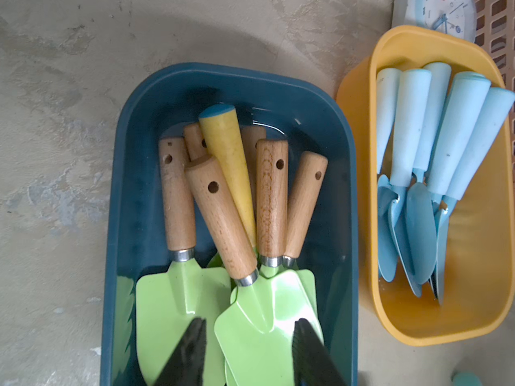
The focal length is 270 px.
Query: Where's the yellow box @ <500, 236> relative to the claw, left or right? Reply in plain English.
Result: Going by the photo, right.
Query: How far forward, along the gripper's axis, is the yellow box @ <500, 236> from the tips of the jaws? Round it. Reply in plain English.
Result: It's 6 inches.
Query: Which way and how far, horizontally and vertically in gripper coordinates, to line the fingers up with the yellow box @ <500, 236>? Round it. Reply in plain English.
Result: You'd move 9 inches right and 3 inches down.
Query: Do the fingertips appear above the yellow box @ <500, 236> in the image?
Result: No.
